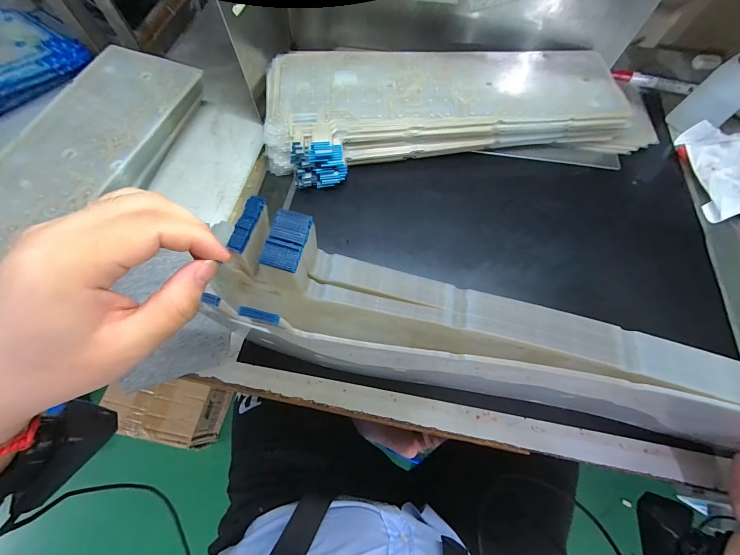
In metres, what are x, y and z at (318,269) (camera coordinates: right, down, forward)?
(-0.033, -0.005, 0.200)

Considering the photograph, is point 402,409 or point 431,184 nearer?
point 402,409

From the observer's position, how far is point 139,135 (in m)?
0.336

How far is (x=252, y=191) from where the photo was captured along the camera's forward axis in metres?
0.377

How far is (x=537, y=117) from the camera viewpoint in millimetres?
373

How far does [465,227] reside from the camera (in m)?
0.355

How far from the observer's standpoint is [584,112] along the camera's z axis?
37.4 centimetres

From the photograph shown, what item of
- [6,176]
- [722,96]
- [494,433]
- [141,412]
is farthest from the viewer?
[141,412]

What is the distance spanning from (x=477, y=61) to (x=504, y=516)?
2.006 feet

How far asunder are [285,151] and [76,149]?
0.690 ft

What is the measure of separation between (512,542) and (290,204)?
1.706ft

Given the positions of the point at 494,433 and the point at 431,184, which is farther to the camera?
the point at 431,184

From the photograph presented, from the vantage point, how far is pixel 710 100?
388mm

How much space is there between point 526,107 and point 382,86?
0.577 feet

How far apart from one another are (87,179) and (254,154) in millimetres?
171

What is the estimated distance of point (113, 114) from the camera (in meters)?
0.343

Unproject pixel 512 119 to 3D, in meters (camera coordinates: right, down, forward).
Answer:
(0.170, -0.187, 0.371)

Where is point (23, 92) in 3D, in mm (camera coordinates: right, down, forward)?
(-443, -236, 400)

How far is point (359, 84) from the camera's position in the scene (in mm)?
388

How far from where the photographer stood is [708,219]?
1.220 ft

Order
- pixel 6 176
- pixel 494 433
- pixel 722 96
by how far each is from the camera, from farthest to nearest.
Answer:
pixel 722 96 > pixel 6 176 > pixel 494 433

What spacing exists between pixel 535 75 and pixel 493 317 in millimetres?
372

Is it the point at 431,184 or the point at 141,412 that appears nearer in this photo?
the point at 431,184
